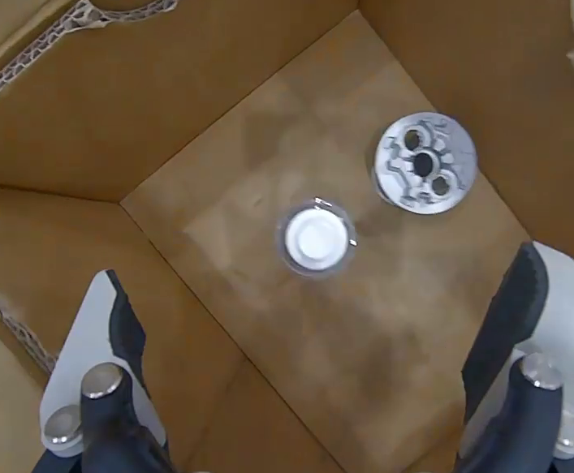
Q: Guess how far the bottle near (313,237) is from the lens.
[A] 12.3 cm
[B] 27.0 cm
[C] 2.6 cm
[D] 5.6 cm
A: [B] 27.0 cm
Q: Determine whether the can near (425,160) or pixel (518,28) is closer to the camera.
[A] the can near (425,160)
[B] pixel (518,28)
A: [B] pixel (518,28)
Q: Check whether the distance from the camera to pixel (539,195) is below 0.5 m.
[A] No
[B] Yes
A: [B] Yes
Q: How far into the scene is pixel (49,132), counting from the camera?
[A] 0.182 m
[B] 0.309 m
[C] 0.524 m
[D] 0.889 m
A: [A] 0.182 m
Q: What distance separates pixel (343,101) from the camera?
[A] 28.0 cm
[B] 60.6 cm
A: [A] 28.0 cm
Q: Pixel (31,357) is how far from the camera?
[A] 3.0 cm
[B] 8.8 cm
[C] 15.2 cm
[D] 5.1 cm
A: [C] 15.2 cm
